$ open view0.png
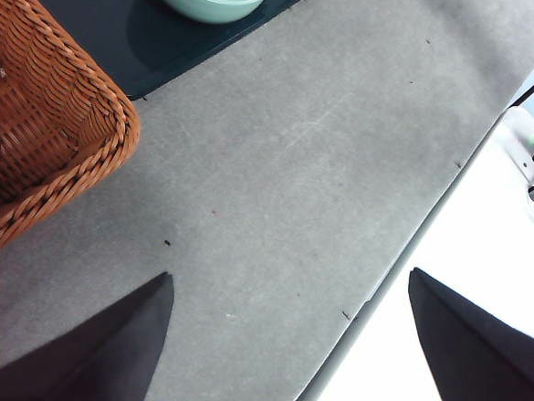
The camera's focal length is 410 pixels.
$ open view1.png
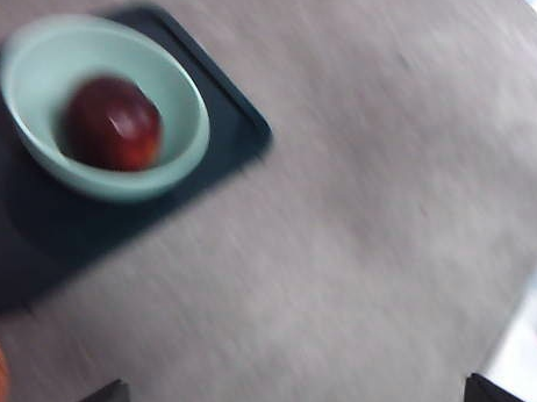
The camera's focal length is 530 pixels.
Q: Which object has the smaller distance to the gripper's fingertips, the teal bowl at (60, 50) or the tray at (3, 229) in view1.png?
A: The tray
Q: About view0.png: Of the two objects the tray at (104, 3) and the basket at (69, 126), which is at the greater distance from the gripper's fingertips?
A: The tray
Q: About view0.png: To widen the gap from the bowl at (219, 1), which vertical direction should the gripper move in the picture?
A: Down
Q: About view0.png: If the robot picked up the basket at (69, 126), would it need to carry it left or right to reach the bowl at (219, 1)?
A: Right
